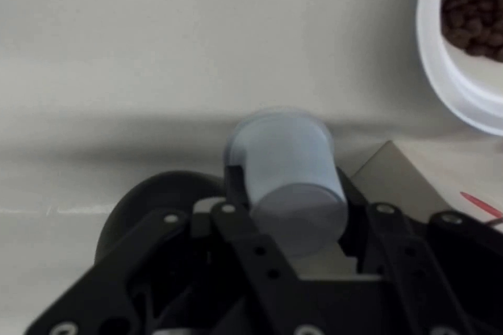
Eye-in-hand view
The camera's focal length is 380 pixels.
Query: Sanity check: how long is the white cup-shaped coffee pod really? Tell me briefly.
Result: Roughly 6.6 centimeters.
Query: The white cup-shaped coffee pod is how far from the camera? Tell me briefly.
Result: About 14.8 centimeters.
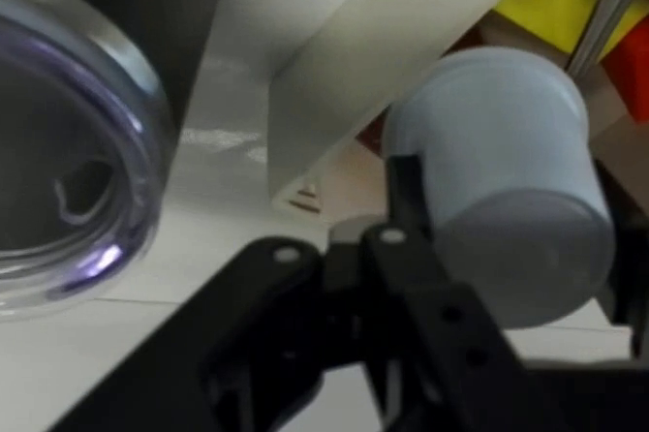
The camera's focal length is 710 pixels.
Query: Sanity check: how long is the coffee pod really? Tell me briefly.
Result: Roughly 6.6 centimeters.
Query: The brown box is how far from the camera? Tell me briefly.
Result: About 21.4 centimeters.
